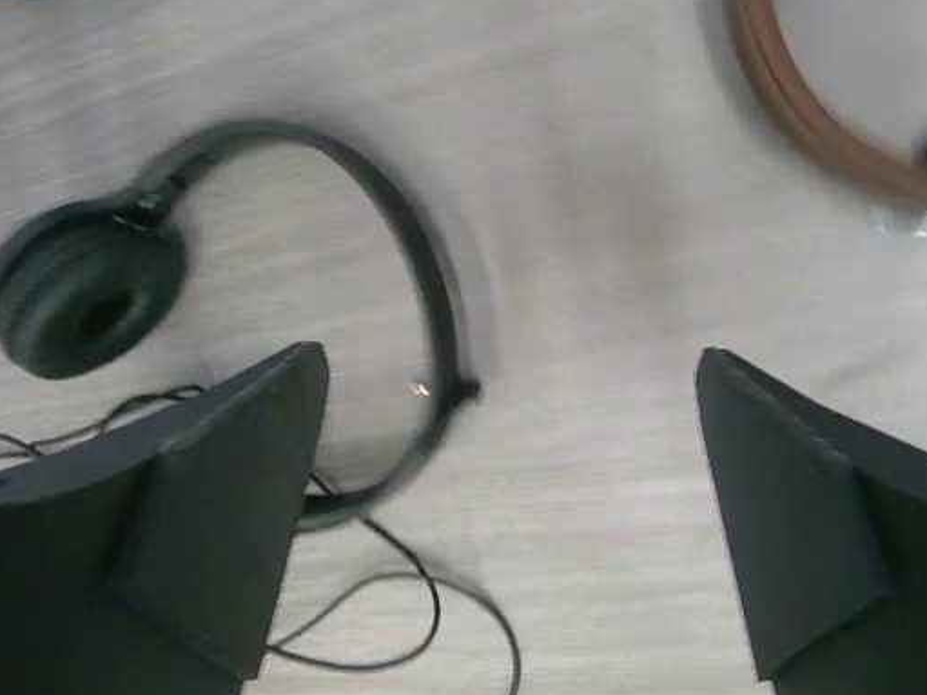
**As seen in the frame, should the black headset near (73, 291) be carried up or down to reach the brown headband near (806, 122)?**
up

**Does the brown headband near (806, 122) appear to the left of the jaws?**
nope

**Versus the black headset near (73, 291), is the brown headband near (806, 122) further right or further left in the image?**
right

